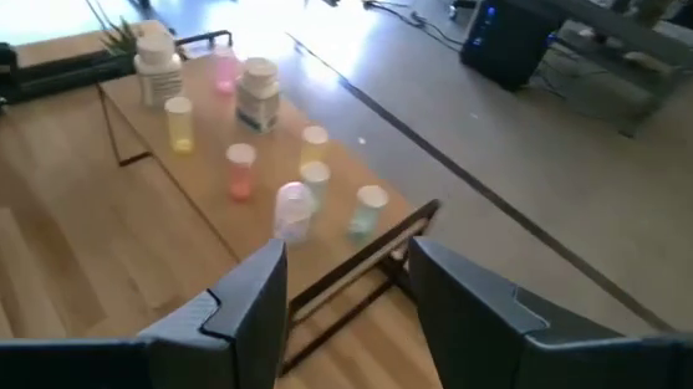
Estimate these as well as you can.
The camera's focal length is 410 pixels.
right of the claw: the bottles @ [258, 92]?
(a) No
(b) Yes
a
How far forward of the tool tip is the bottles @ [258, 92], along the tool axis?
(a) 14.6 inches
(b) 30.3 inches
a
